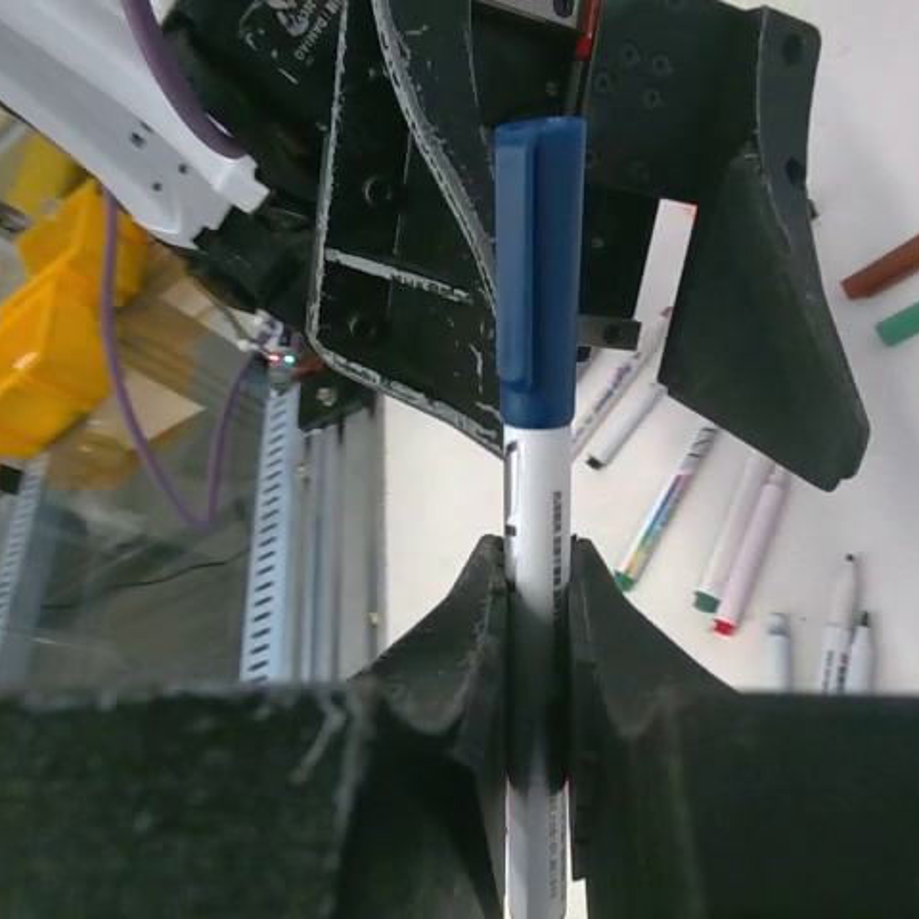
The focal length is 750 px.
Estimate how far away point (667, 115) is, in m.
0.19
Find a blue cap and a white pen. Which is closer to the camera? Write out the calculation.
Blue cap: pixel (538, 154), depth ≈ 9.6 cm
White pen: pixel (751, 554), depth ≈ 33.4 cm
Compare the depths: 9.6 < 33.4
Answer: blue cap
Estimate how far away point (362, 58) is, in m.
0.15
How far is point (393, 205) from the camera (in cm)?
16.6
